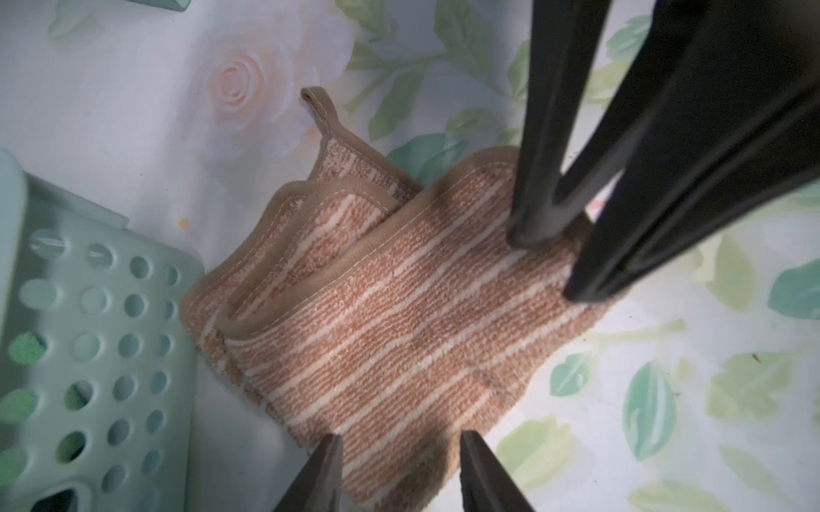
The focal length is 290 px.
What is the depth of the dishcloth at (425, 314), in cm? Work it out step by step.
Physical span ~ 13.9 cm
Edges: (286, 184), (517, 400)
Apparent span = sqrt((517 - 286)**2 + (400 - 184)**2) = 316 px
Distance = focal length * physical span / apparent span = 290 * 13.9 / 316 = 12.8 cm
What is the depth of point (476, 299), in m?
0.116
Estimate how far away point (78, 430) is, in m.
0.095
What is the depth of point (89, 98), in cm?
18.3
